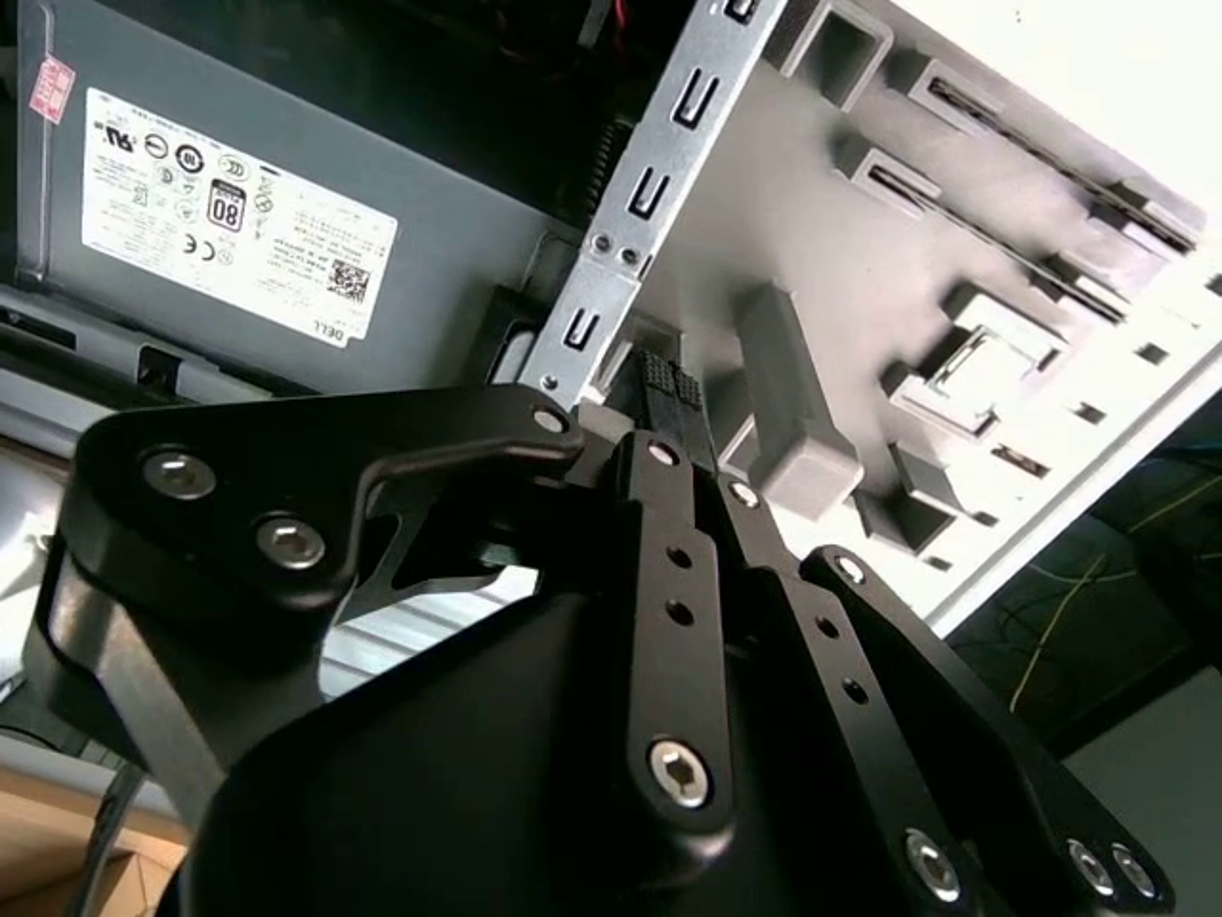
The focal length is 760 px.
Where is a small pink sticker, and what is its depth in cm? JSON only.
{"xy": [58, 77], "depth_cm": 17.7}
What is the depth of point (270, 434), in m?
0.085
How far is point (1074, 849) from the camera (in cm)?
7.9
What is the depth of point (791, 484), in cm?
24.9
